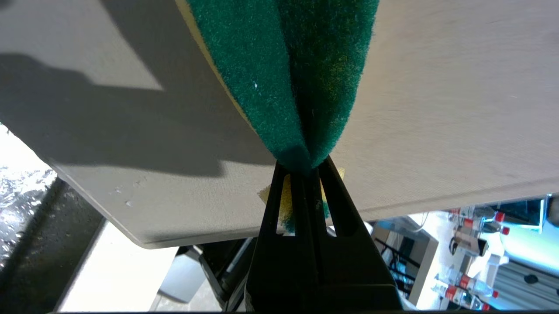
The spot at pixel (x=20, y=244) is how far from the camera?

It's roughly 433 mm from the lens.

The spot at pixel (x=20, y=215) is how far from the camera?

It's roughly 428 mm from the lens.

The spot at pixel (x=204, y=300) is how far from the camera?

It's roughly 1194 mm from the lens.

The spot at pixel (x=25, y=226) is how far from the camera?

It's roughly 434 mm from the lens.

